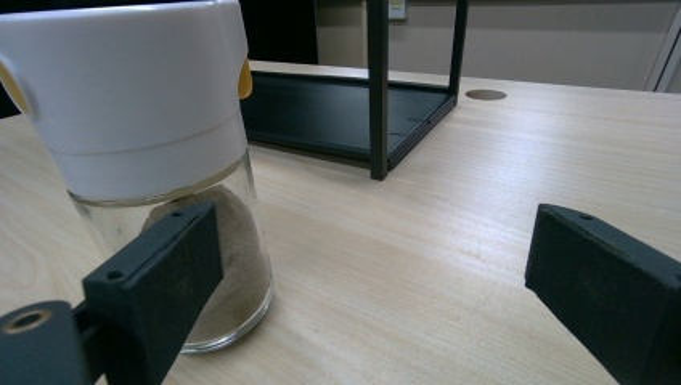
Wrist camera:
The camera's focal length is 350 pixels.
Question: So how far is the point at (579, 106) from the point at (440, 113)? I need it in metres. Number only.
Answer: 0.152

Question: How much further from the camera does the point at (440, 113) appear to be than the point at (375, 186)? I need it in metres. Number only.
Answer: 0.092

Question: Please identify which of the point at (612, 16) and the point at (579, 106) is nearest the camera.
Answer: point at (579, 106)

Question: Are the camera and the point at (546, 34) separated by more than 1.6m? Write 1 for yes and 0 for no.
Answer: 0

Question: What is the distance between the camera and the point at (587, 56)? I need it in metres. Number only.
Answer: 1.185

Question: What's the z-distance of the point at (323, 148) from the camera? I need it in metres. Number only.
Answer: 0.285

